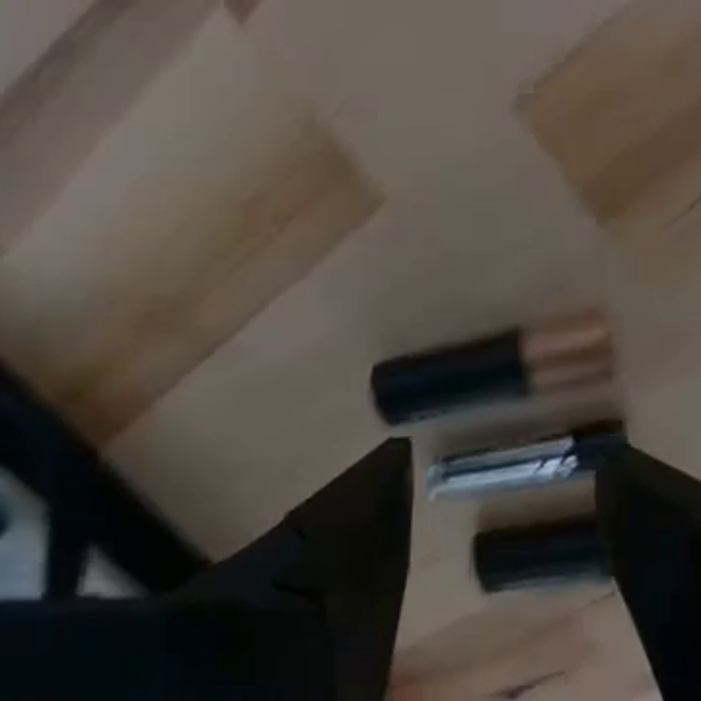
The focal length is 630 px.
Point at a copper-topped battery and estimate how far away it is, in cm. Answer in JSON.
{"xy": [538, 359], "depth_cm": 12.4}
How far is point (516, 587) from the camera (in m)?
0.146
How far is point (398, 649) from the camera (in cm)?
17.1
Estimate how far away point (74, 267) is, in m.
0.137
